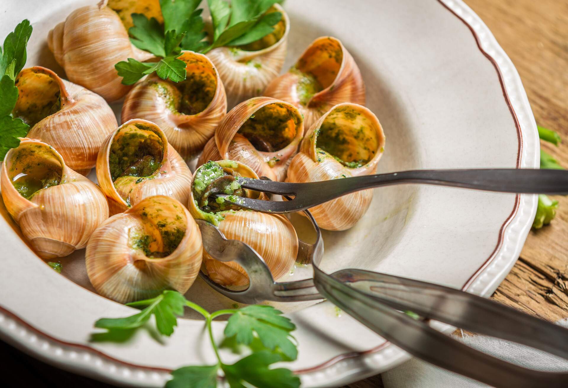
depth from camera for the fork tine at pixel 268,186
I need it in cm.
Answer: 18.7 cm
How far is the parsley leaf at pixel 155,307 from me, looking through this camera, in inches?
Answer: 6.2 in
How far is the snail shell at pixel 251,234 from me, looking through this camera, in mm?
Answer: 177 mm
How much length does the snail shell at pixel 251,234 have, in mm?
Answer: 37 mm
